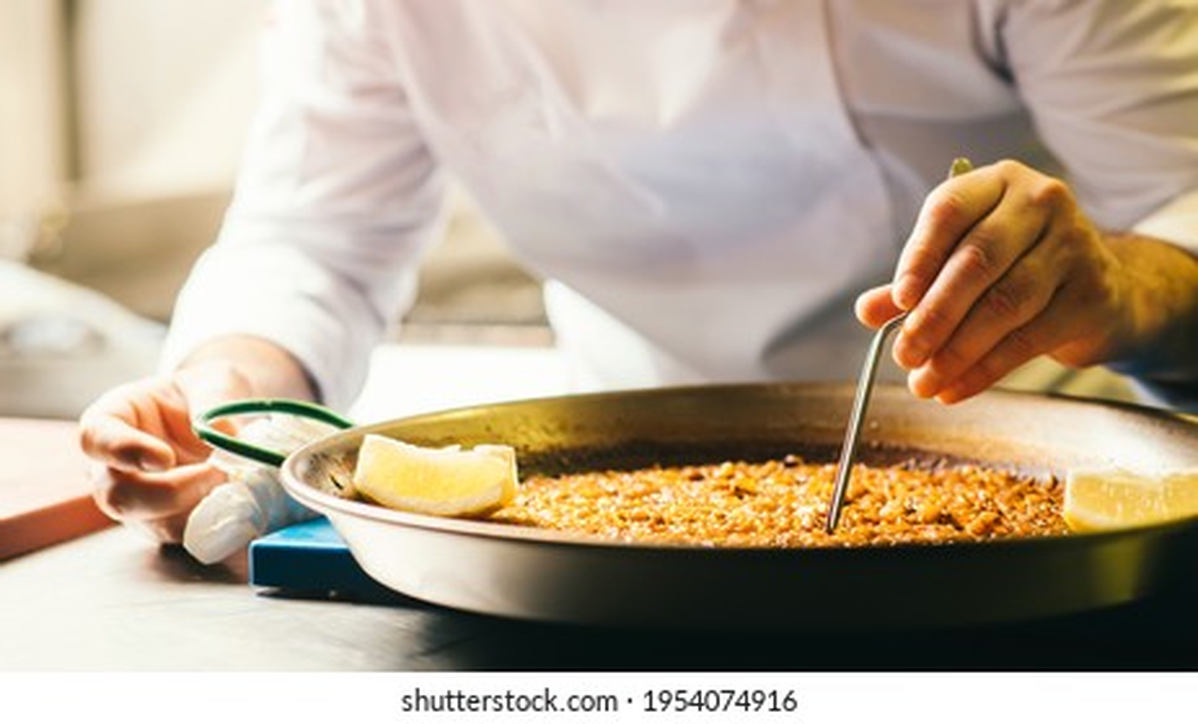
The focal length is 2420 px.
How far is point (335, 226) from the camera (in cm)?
164.2
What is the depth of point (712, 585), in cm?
96.5
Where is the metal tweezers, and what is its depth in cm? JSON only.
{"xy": [865, 394], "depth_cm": 114.7}
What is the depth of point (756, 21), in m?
1.455
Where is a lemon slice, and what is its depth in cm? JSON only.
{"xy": [435, 477], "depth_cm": 113.5}
